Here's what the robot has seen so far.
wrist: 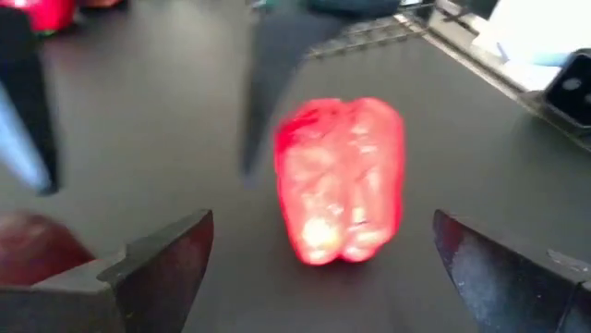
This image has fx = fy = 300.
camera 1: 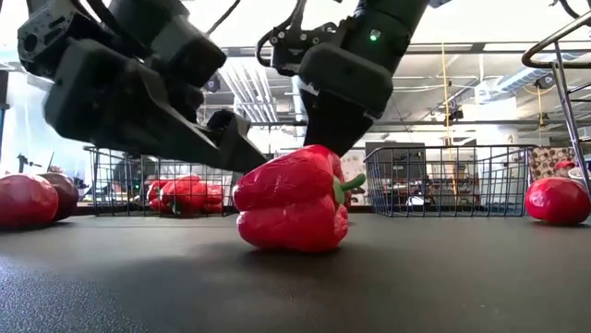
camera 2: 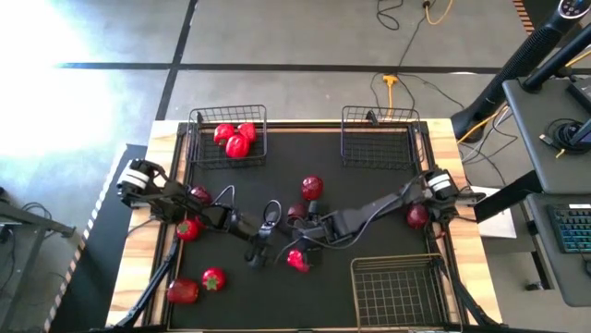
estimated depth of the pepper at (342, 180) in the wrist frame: 0.123 meters
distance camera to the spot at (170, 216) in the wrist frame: 0.177 meters
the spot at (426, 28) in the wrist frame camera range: 0.343 meters
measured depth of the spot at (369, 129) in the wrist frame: 0.129 meters
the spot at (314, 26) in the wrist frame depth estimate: 0.105 meters
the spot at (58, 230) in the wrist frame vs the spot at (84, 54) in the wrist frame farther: The spot at (84, 54) in the wrist frame
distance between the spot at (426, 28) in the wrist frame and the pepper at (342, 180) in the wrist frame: 0.306 meters
